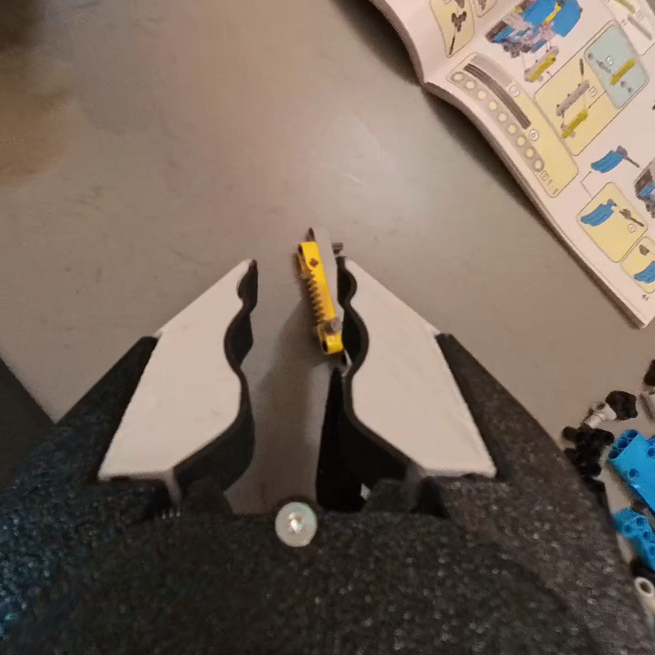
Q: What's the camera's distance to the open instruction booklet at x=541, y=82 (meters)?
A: 0.191 meters from the camera.
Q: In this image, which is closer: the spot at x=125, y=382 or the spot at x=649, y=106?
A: The spot at x=125, y=382 is the nearer one.
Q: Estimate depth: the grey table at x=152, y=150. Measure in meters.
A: That's 0.165 meters.
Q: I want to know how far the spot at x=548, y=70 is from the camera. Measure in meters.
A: The spot at x=548, y=70 sits about 0.191 meters away.
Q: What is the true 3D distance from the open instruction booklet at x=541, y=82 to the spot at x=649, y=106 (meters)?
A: Somewhere around 0.075 meters.
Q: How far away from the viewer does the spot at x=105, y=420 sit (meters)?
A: Maybe 0.070 meters.
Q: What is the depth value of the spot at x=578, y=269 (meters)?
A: Roughly 0.212 meters.
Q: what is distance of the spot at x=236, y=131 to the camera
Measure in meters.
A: It's about 0.173 meters away.
